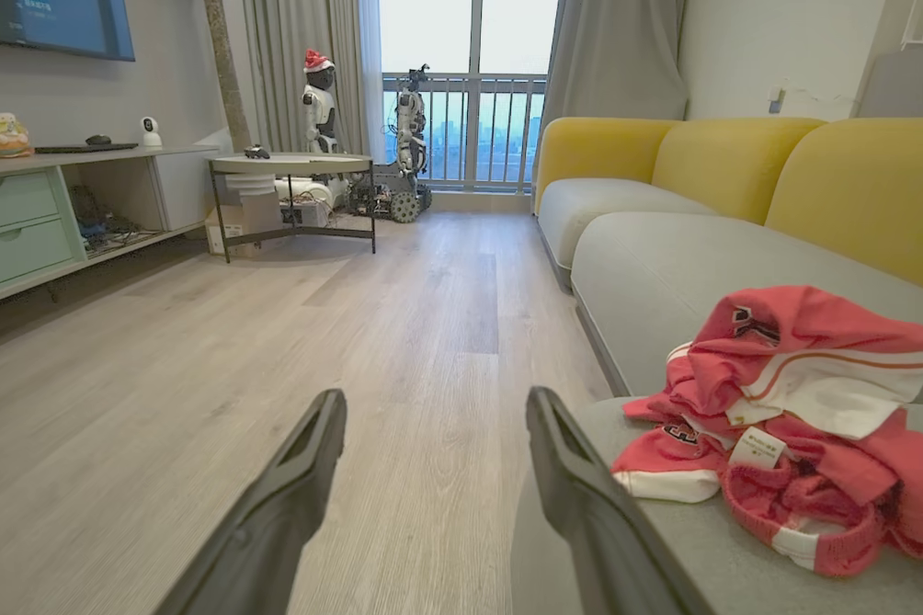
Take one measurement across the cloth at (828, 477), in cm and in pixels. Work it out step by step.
Physical size ≈ 17.0 cm
Opposite edges: (798, 563), (884, 318)
Apparent size = √((884 − 798)² + (563 − 318)²) = 260 px
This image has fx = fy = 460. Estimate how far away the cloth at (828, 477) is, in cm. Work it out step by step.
Depth = focal length × physical size ÷ apparent size = 460 × 17.0 ÷ 260 = 30.1 cm
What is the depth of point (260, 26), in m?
3.156
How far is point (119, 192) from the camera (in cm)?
200.2
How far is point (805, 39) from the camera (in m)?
1.799
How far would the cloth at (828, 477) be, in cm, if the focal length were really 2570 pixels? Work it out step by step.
Depth = focal length × physical size ÷ apparent size = 2570 × 17.0 ÷ 260 = 168.0 cm
